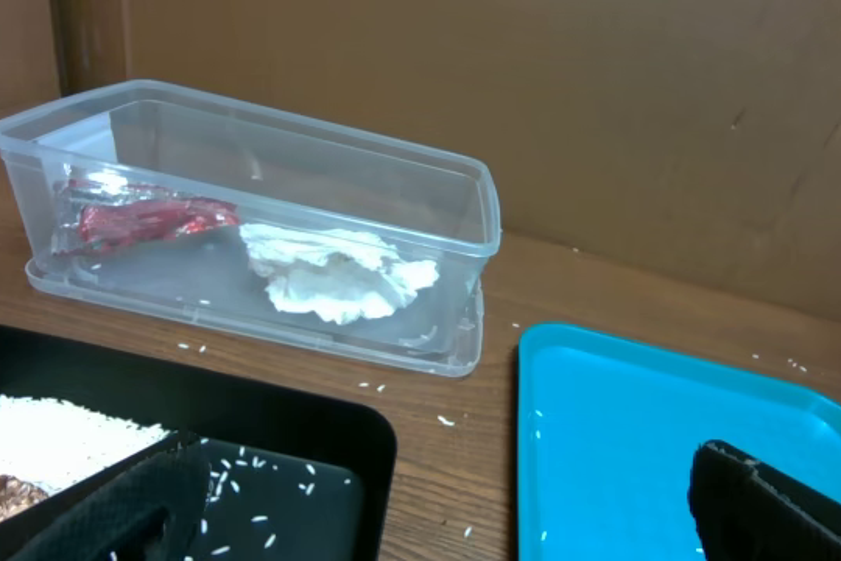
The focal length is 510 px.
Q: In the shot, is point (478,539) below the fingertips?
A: yes
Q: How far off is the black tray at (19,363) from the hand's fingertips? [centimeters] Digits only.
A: 27.3
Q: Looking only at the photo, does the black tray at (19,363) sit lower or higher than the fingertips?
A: higher
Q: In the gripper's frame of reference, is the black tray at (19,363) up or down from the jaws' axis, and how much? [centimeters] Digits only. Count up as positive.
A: -7.8
